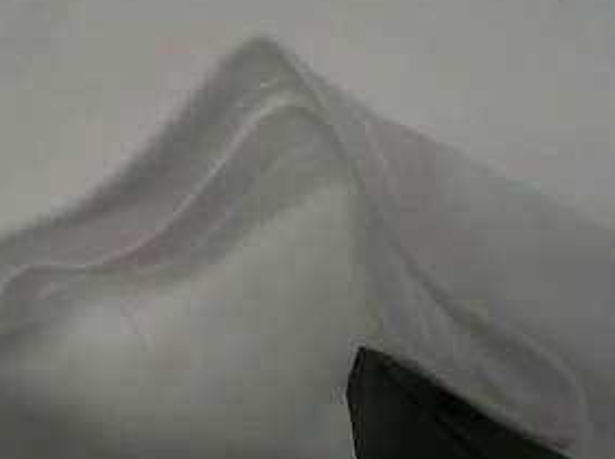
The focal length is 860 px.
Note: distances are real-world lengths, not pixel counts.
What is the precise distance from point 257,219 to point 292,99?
2.2cm

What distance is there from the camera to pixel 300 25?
0.16 metres

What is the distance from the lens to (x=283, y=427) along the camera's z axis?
0.514 ft

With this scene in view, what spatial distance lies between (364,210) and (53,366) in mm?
68

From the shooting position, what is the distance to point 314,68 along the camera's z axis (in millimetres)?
157

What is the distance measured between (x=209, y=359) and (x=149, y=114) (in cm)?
4.8

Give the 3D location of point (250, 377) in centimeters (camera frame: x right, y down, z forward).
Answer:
(-1.1, 2.7, 15.8)

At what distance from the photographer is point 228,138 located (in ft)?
0.52

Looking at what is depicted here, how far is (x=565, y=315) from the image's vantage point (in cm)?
14.9

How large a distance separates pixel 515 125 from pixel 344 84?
2.9 cm

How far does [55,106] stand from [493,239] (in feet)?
0.28

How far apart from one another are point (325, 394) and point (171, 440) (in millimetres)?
31

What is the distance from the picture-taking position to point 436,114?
153mm

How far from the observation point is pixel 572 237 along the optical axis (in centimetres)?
14.9

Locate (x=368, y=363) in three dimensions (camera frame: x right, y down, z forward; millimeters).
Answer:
(10, 22, 145)

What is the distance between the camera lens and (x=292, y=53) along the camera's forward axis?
156mm

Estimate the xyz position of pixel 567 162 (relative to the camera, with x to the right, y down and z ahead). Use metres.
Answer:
(0.041, -0.011, 0.149)

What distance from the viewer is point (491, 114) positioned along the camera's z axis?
151 mm
